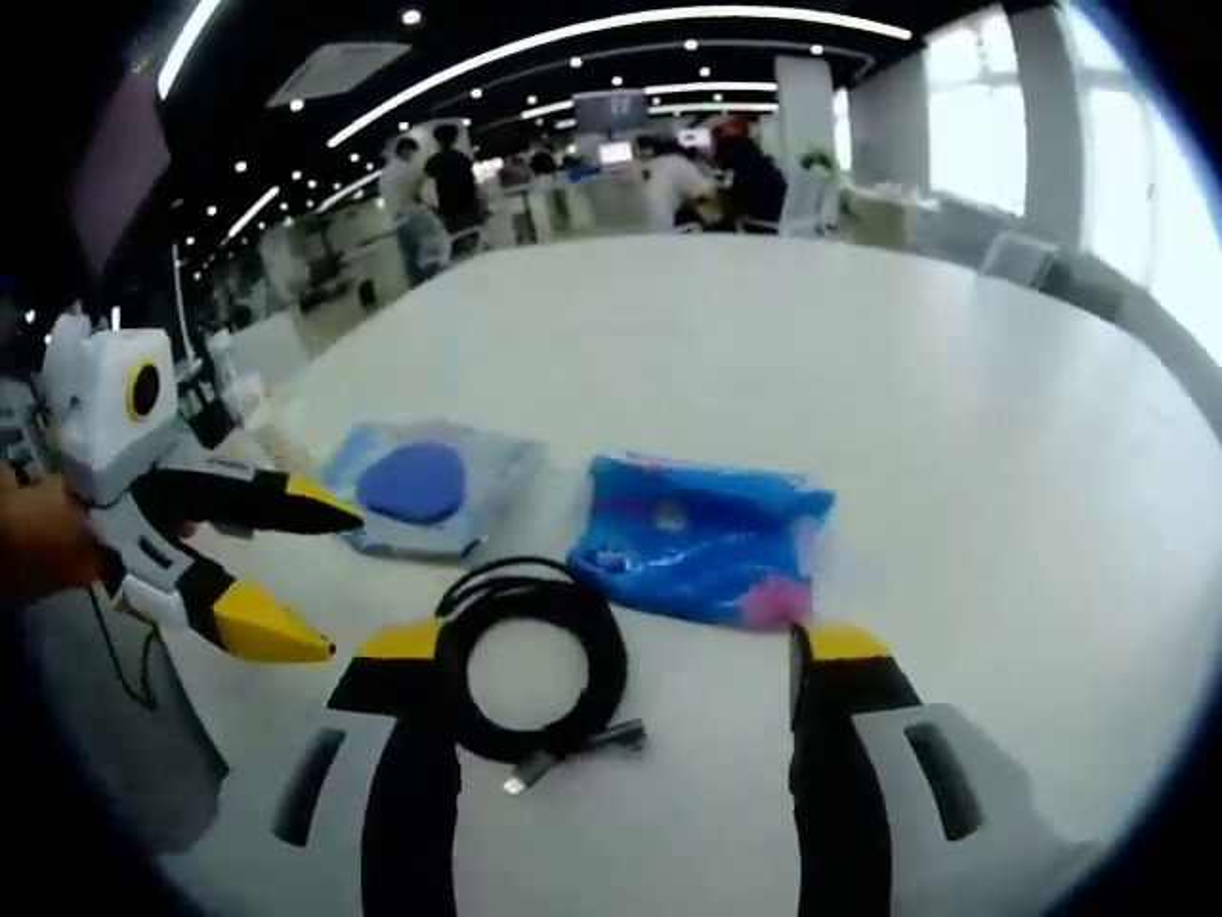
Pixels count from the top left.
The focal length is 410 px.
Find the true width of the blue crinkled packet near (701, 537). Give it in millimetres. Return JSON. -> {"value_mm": 83}
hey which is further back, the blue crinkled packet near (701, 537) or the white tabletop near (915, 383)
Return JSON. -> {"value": "white tabletop"}
